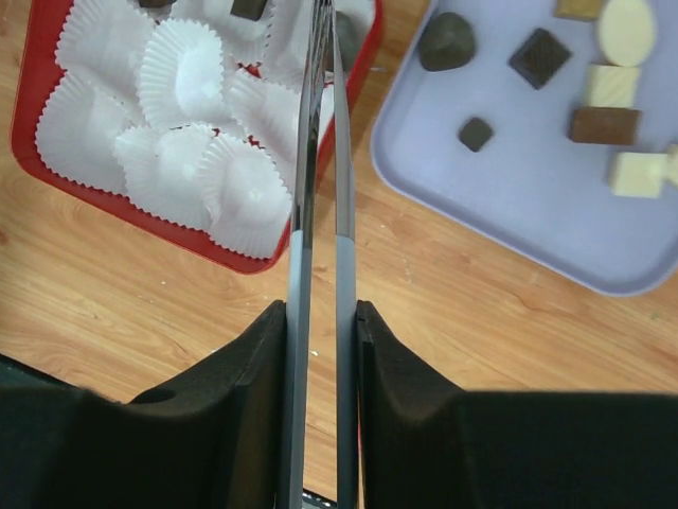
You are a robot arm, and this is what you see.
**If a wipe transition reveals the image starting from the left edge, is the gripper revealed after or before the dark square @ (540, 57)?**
before

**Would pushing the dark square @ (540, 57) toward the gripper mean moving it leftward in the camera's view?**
yes

